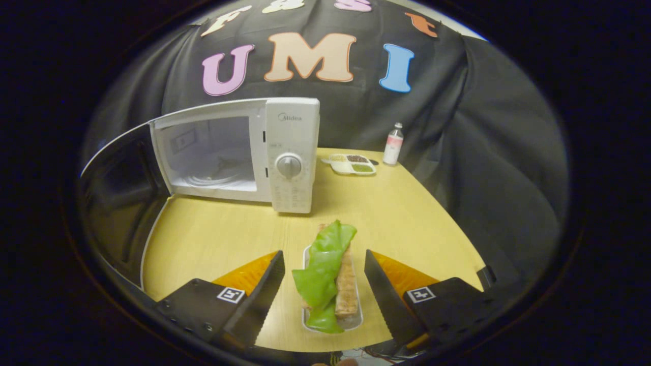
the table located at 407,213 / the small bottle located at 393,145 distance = 31.6 cm
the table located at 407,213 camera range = 37.8 cm
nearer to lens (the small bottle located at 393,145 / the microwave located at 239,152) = the microwave
